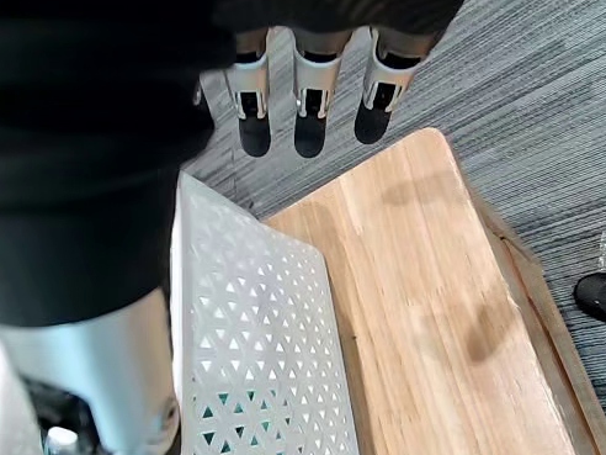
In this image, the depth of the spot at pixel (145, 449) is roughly 8.0 cm.
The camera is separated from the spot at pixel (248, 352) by 22.0 cm.
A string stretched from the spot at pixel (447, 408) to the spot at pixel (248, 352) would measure 15.1 cm.
